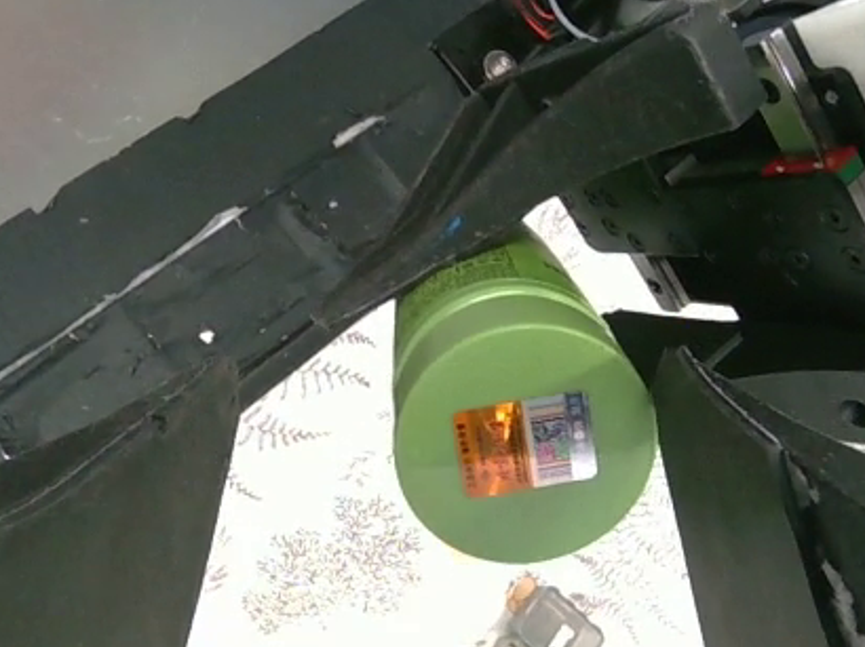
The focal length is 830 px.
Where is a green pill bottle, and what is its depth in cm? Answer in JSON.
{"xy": [526, 414], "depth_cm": 15.0}
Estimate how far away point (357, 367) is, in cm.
40.1
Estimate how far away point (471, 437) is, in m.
0.15
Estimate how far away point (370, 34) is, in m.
0.44
